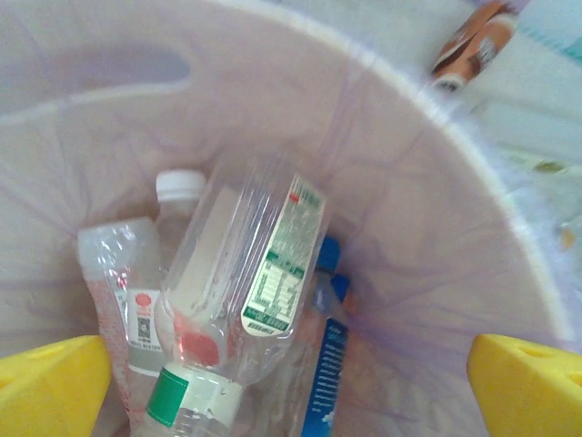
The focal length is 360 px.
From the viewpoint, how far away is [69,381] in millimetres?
77

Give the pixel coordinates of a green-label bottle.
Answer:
(246, 273)

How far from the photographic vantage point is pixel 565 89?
48.9 centimetres

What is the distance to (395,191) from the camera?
14.7 centimetres

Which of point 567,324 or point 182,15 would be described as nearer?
point 567,324

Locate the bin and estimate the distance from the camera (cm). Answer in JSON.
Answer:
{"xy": [409, 173], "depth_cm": 13.3}

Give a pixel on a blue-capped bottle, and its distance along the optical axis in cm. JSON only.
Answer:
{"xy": [325, 355], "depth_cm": 19.4}

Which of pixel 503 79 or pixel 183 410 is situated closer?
pixel 183 410

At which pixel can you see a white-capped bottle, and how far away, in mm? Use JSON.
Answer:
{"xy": [179, 187], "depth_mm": 220}

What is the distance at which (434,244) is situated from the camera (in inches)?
5.45

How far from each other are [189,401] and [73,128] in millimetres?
140

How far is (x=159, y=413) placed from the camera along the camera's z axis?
0.472 ft

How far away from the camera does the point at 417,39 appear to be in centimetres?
48.5

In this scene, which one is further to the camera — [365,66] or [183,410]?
[183,410]

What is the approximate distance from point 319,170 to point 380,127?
2.27 inches

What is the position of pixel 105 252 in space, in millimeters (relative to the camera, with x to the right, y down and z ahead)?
(-120, 22, 237)

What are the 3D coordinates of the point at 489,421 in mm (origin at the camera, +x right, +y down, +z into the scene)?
(49, 49, 85)

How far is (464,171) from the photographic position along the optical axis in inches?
4.38

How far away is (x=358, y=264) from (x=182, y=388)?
4.52 inches

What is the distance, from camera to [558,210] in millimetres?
443

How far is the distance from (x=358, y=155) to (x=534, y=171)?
0.394 meters
